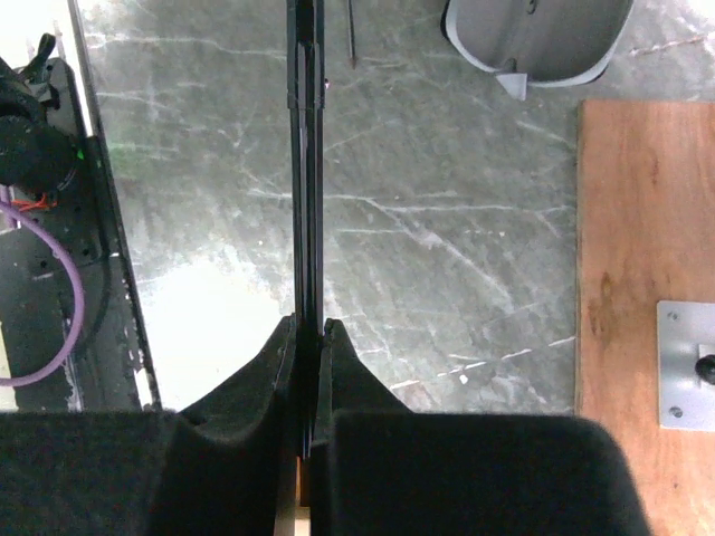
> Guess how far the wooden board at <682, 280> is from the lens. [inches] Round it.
Around 16 in.
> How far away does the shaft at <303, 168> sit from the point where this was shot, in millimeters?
Roughly 101 mm from the viewpoint.
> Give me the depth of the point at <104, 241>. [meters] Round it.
Close to 0.42 m.
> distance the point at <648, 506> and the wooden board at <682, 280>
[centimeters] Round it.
18 cm
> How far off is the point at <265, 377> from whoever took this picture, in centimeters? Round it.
Somewhere near 9 cm.
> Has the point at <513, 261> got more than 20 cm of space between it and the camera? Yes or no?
Yes.
